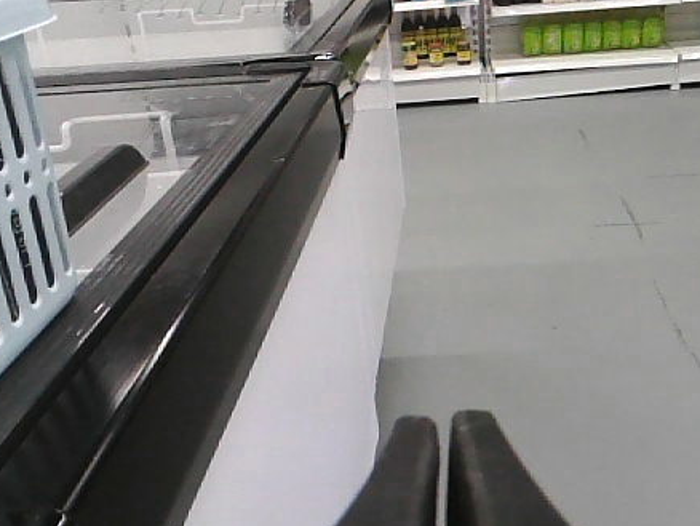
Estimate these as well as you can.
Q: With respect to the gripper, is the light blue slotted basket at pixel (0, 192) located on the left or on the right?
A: To bring the tool in line with the light blue slotted basket at pixel (0, 192), nudge it left.
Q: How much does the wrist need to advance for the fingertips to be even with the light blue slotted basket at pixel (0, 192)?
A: Depth-wise, along the approach, the light blue slotted basket at pixel (0, 192) lies in front of the fingers by 9 inches.
